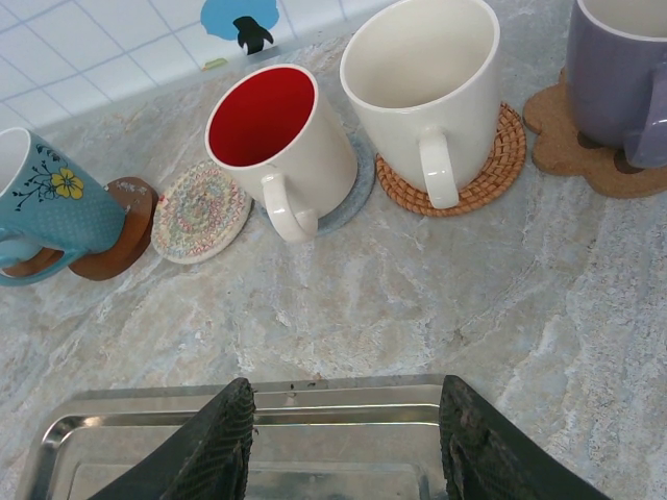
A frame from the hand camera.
The red-lined cup at (276, 135) narrower than 10 centimetres? (Y/N)
Answer: Y
Is the round woven coaster at (505, 160) sitting left or right of the red-lined cup at (276, 135) in the photo?
Answer: right
Look at the round woven coaster at (505, 160): is the blue flowered cup at (54, 207) to its left or its right in the photo?
Answer: left
